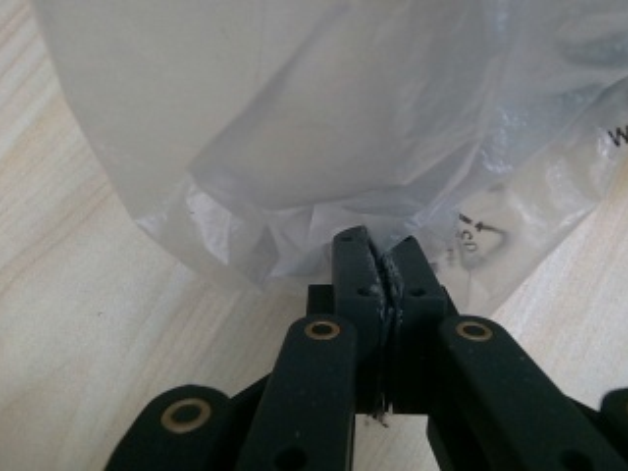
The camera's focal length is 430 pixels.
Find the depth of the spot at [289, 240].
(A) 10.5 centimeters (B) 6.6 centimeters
A
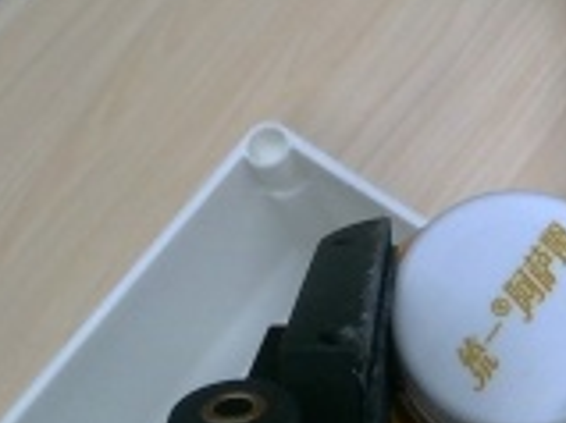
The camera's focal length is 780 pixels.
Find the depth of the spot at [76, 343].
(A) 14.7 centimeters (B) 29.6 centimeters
B
